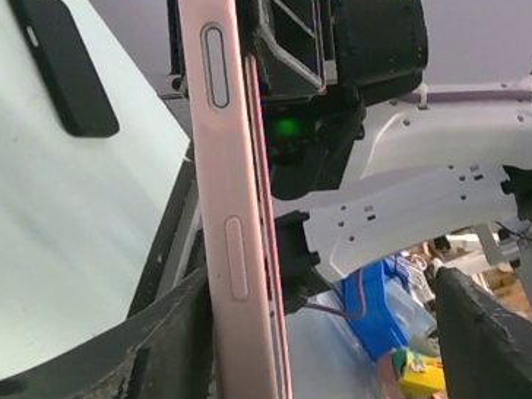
In this image, the pink case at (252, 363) sits on the gripper's left.
Relative to the camera, the pink case sits at a depth of 4.7 inches.
